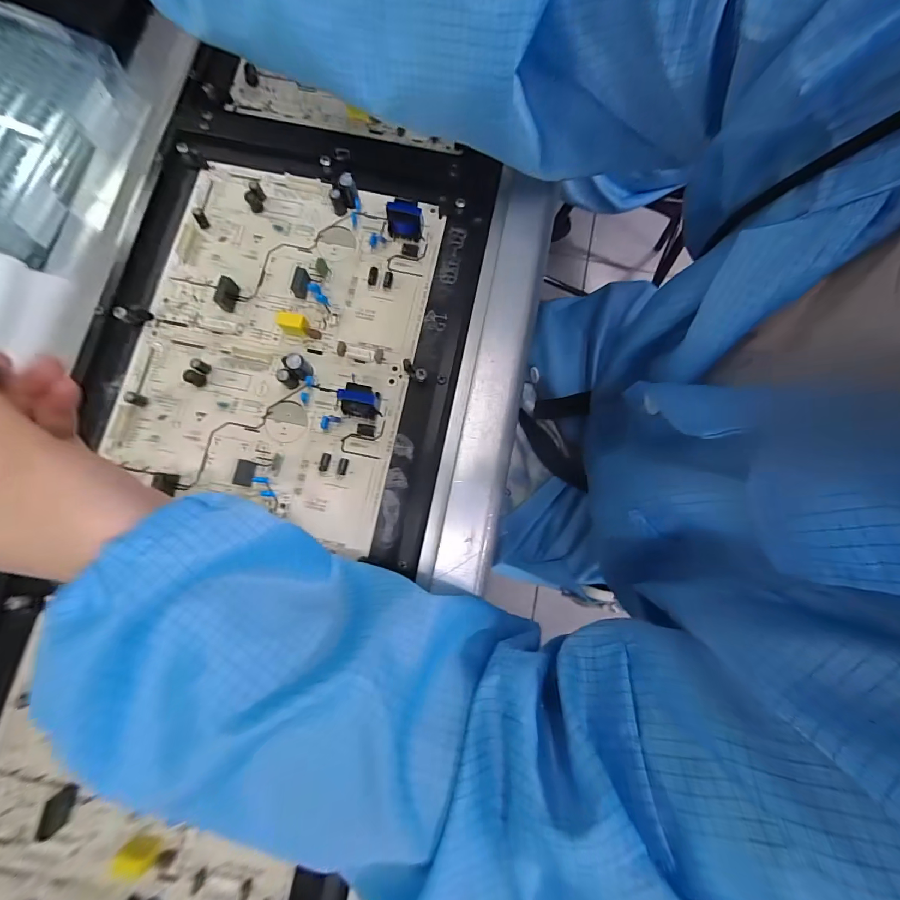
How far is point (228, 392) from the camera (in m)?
0.267
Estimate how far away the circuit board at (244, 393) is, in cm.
27.5
